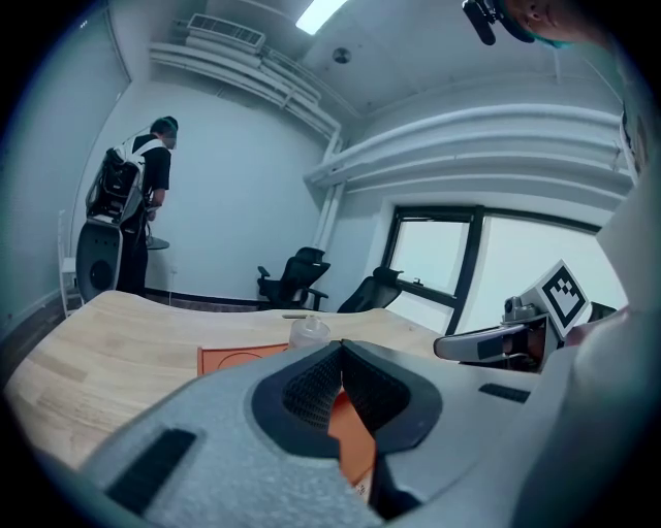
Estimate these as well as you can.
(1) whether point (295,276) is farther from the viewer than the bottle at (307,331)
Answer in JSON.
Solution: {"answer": true}
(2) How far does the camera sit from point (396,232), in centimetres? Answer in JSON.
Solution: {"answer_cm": 173.2}
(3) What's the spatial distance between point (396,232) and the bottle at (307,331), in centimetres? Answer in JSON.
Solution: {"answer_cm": 174.9}
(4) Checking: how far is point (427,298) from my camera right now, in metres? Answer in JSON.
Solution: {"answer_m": 1.352}
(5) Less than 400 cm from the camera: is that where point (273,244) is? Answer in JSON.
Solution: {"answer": true}
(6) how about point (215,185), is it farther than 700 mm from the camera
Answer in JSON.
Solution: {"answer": true}
